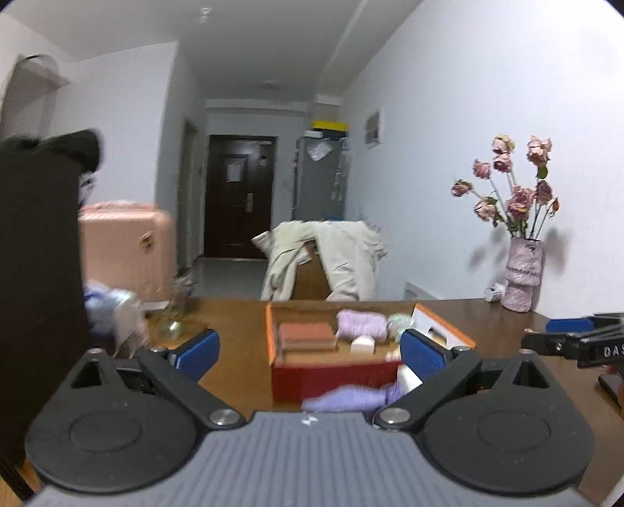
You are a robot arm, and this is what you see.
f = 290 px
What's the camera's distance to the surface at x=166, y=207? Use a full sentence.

From the viewpoint of this photo, the surface at x=166, y=207 is 9.4 feet away.

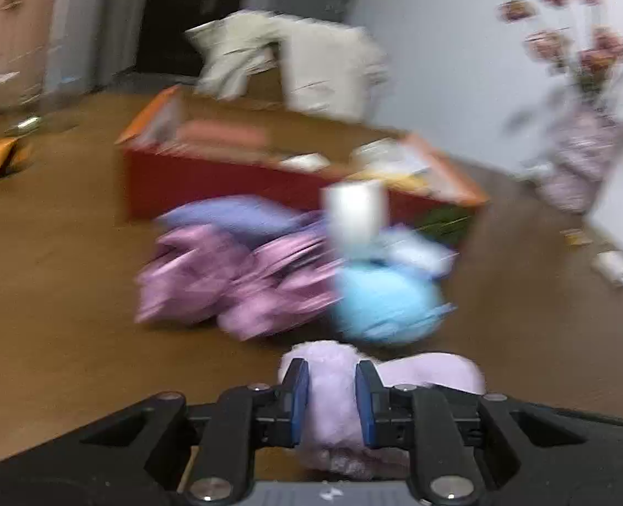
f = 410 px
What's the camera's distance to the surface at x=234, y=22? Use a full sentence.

From the viewpoint of this photo, the surface at x=234, y=22 is 3.6 feet away.

